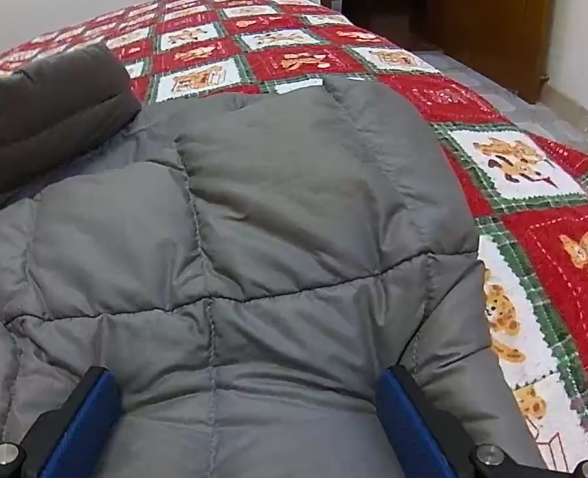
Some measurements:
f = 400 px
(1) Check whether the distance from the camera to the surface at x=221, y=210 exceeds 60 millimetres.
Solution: yes
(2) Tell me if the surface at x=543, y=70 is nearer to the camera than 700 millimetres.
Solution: no
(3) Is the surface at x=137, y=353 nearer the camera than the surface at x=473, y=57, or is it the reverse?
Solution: the surface at x=137, y=353
